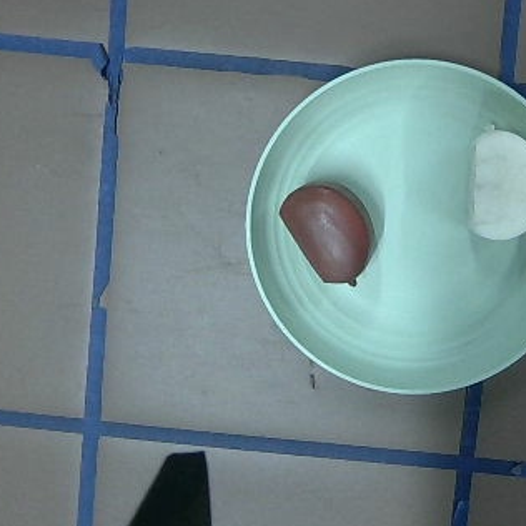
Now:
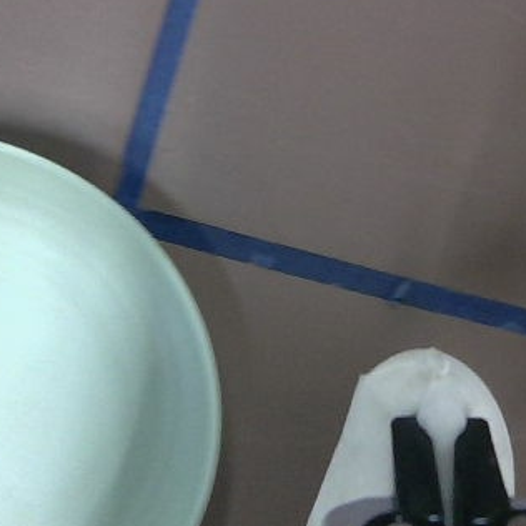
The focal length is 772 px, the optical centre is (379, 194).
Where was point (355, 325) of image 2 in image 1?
out of view
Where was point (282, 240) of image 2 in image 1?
out of view
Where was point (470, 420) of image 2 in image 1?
on the gripper
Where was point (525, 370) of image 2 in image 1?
out of view
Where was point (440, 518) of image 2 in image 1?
on the gripper
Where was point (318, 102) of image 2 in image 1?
out of view
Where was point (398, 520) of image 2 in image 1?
on the gripper
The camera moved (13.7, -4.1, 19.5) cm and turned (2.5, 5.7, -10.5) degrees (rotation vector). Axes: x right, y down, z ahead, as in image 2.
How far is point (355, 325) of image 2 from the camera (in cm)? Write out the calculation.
In image 1: out of view, so can't triangulate
Estimated depth ≈ 30.7 cm
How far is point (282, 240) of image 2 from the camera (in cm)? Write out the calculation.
In image 1: out of view, so can't triangulate
Estimated depth ≈ 30.1 cm
